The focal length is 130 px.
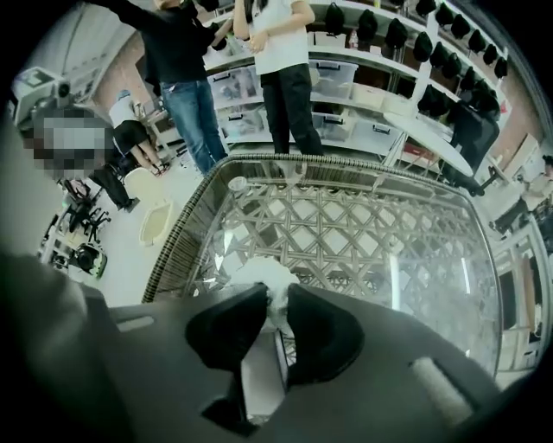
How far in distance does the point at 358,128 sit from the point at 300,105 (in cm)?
66.8

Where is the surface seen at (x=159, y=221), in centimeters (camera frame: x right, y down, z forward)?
(-71.3, 0.8, 62.9)

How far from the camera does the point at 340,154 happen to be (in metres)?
1.293

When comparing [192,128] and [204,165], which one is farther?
[204,165]

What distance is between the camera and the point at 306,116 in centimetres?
68.5

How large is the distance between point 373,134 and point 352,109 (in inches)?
12.54

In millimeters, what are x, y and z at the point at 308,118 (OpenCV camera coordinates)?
(201, -659, 700)

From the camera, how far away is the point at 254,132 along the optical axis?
1.347 metres

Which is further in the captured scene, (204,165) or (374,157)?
(374,157)

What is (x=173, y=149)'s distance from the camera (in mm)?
1996

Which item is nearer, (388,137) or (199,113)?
(199,113)

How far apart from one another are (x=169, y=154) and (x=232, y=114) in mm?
1470

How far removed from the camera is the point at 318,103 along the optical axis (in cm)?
100.6

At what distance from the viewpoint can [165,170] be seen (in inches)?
60.10

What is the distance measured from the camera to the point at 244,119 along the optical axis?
119.2 centimetres

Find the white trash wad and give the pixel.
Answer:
[263, 275]

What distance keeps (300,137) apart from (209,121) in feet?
2.300

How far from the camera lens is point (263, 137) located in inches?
52.00
